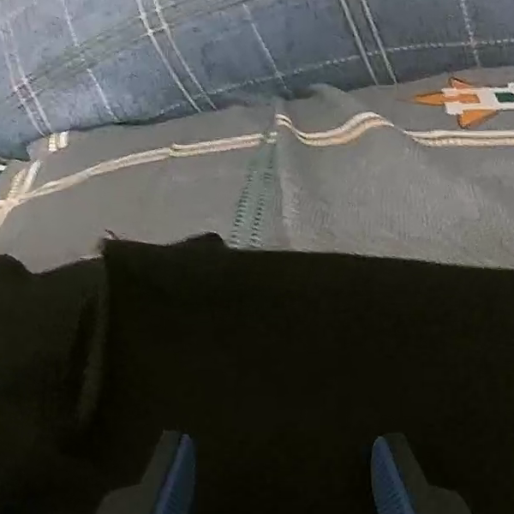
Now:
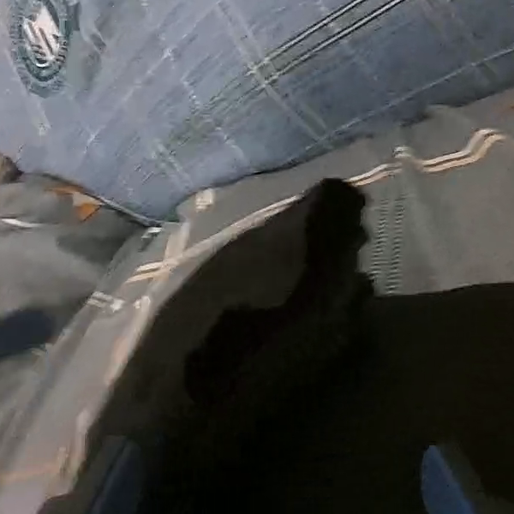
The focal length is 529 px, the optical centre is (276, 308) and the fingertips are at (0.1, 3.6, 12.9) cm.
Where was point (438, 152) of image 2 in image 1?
[317, 128]
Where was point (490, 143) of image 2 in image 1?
[370, 127]
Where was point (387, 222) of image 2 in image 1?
[253, 186]
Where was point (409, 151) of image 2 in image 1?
[289, 121]
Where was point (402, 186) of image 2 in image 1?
[274, 154]
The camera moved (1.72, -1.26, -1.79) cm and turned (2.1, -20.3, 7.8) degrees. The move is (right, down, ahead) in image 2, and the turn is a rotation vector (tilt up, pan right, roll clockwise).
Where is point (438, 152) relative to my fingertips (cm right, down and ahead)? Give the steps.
Same point in image 1: (317, 128)
Lens distortion: too large to triangulate
Depth by eye ≈ 29.6 cm
Right of the camera ≈ 9.7 cm
Down from the camera ≈ -9.3 cm
From the fingertips = (right, down, depth) - fingertips = (9.7, -9.3, 29.6) - (0.1, 3.6, 12.9) = (9.6, -12.9, 16.7) cm
Between the fingers? no
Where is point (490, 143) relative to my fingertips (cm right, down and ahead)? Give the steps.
Same point in image 1: (370, 127)
Lens distortion: too large to triangulate
Depth by eye ≈ 26.6 cm
Right of the camera ≈ 11.9 cm
Down from the camera ≈ -9.2 cm
From the fingertips = (right, down, depth) - fingertips = (11.9, -9.2, 26.6) - (0.1, 3.6, 12.9) = (11.8, -12.8, 13.7) cm
Between the fingers? no
